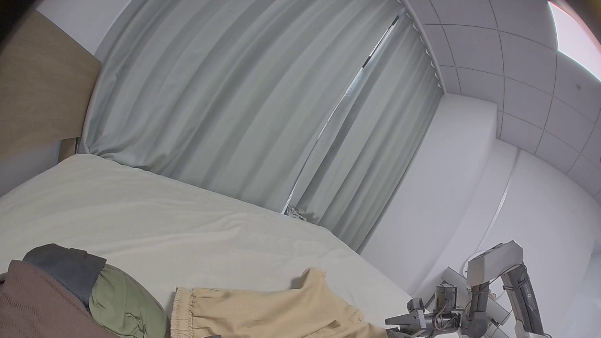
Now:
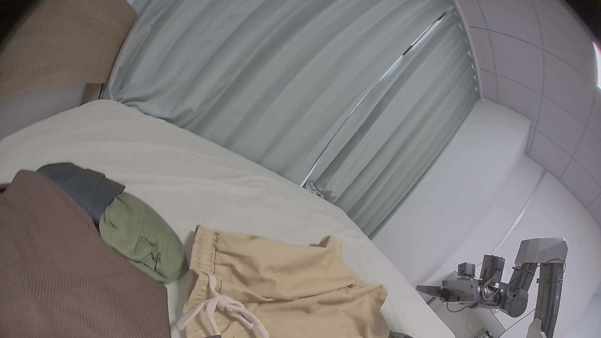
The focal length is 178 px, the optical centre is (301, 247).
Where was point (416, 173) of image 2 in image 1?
[394, 180]
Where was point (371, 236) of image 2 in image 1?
[359, 250]
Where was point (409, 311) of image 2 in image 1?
hidden
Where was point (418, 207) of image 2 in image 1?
[401, 212]
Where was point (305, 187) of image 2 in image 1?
[286, 213]
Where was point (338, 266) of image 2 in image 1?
[322, 297]
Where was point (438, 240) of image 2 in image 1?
[426, 241]
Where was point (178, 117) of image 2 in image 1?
[153, 164]
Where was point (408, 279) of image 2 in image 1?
[402, 286]
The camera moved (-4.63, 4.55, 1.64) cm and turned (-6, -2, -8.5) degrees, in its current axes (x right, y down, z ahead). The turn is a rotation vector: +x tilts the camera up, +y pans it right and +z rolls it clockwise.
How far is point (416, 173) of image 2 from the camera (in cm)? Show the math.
Match in image 1: (394, 180)
Lens distortion: too large to triangulate
Depth by eye ≈ 178.0 cm
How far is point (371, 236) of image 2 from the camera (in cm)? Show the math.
Match in image 1: (359, 250)
Lens distortion: small
With the camera's turn undone = (359, 250) rotated by (6, 2, 8.5) degrees = (366, 240)
Disparity in x = 366 - 371 = -5 px, too small to triangulate
Depth by eye ≈ 226.6 cm
